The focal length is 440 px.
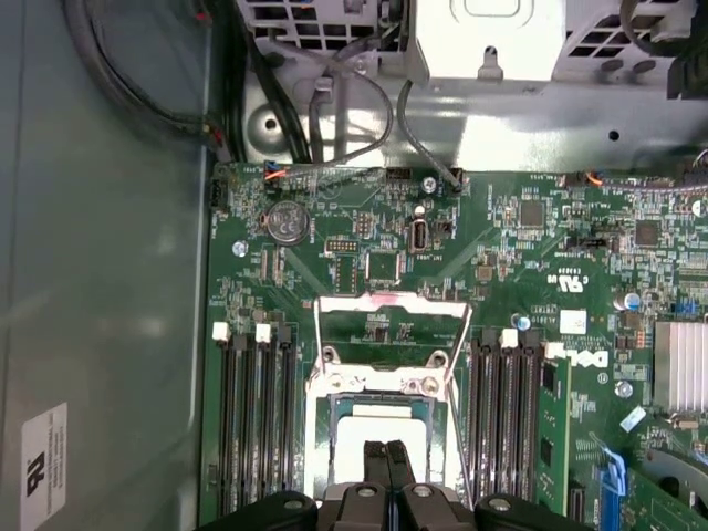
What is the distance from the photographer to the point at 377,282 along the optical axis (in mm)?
220

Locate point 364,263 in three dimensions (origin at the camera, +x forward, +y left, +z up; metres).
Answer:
(0.220, -0.005, 0.004)

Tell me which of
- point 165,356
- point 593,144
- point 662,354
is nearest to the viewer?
point 165,356

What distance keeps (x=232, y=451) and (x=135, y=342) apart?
0.090 m

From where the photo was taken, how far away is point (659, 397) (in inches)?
8.26

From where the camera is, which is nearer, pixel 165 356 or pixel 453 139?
pixel 165 356

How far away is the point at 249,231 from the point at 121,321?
0.281 ft

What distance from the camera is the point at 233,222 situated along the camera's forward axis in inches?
8.76

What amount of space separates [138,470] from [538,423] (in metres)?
0.177

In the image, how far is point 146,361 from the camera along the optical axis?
6.65 inches

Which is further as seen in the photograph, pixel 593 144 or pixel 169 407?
pixel 593 144

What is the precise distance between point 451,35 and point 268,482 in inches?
8.34

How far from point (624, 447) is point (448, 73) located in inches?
7.82

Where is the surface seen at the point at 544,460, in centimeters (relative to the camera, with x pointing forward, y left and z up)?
(20.0, -8.8, -8.8)

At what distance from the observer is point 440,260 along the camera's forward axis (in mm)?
219

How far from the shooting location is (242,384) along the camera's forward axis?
0.218m

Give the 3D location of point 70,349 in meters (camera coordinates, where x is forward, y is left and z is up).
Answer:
(0.123, 0.081, -0.022)

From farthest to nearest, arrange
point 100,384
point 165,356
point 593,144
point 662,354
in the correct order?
1. point 593,144
2. point 662,354
3. point 165,356
4. point 100,384

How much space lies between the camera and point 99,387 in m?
0.138

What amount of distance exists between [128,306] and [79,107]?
0.067 meters

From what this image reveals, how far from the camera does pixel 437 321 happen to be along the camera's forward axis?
0.219 meters

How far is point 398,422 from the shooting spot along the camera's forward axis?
21.0 cm

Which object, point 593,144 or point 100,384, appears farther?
point 593,144
